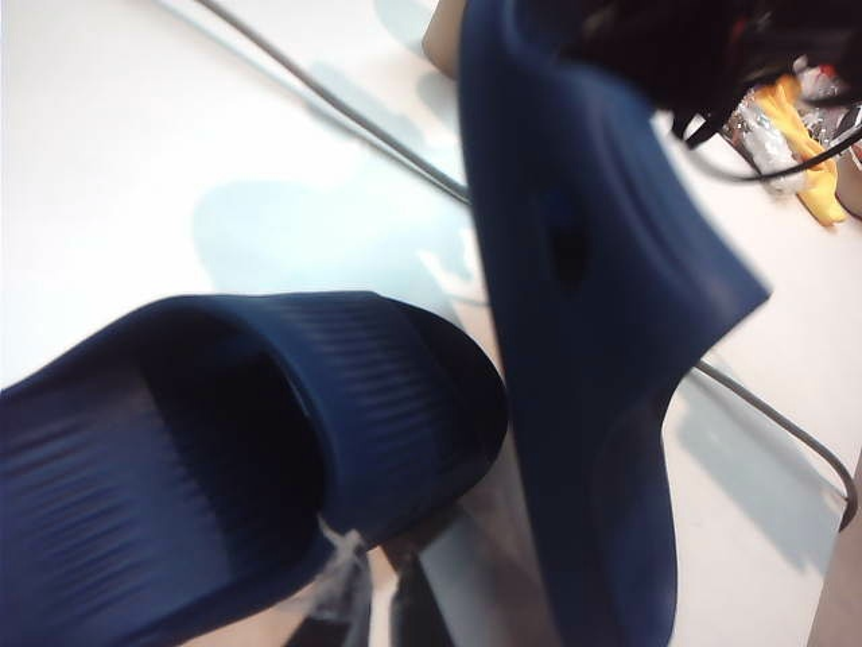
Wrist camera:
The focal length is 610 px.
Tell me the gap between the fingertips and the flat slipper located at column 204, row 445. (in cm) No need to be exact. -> Around 15 centimetres, I'd say.
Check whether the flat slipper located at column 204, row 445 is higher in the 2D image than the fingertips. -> Yes.
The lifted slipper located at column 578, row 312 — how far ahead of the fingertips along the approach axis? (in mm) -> 107 millimetres.
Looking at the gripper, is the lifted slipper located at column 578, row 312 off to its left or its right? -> The lifted slipper located at column 578, row 312? right.
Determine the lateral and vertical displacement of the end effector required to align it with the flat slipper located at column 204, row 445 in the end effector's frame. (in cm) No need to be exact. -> Shift 8 centimetres to the left and 7 centimetres down.
